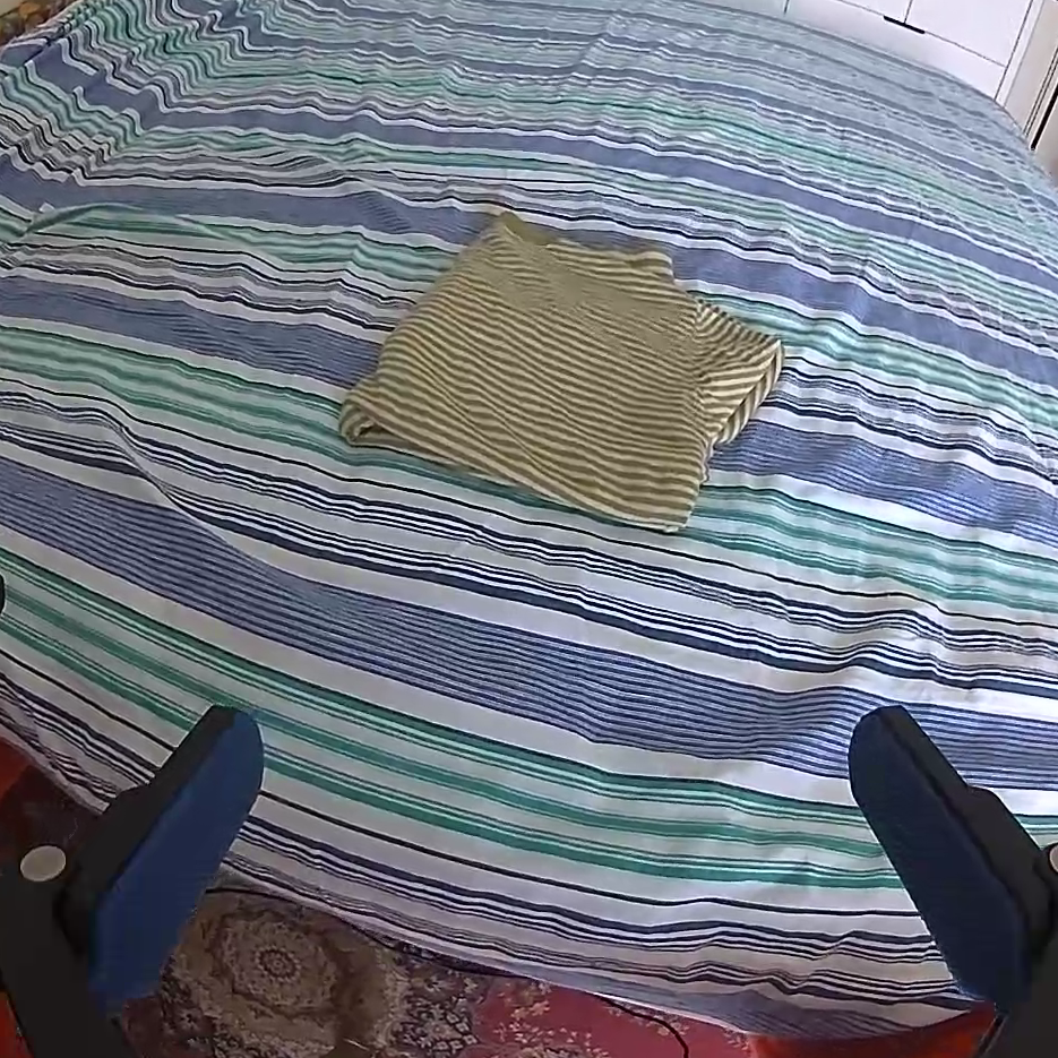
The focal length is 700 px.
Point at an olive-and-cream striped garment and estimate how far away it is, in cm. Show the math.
Position in the image: (562, 368)
Opposite edges: (406, 318), (750, 417)
Apparent size = √((750 − 406)² + (417 − 318)²) = 358 px
Actual size ≈ 26.0 cm
Depth = focal length × actual size / apparent size = 700 × 26.0 / 358 = 50.8 cm
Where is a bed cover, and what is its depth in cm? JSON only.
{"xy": [97, 286], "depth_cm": 52.6}
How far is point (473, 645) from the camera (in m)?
0.357
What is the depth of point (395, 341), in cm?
48.7
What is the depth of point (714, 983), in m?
0.279
